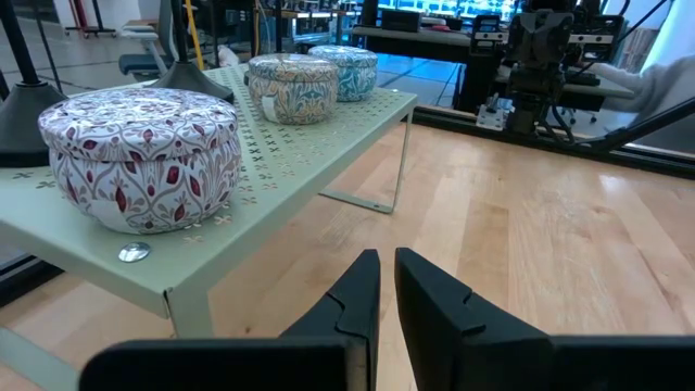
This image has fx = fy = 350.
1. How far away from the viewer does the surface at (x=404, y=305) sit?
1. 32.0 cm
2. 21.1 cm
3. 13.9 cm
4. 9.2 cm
4
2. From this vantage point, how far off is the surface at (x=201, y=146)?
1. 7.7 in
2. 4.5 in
2
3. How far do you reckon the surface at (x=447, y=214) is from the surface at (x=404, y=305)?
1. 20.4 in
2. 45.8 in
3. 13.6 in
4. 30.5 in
3
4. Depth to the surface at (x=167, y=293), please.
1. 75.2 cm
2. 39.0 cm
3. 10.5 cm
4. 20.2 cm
3
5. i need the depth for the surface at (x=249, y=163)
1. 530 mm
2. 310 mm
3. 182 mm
3
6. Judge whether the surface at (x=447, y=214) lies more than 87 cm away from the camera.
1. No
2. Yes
1
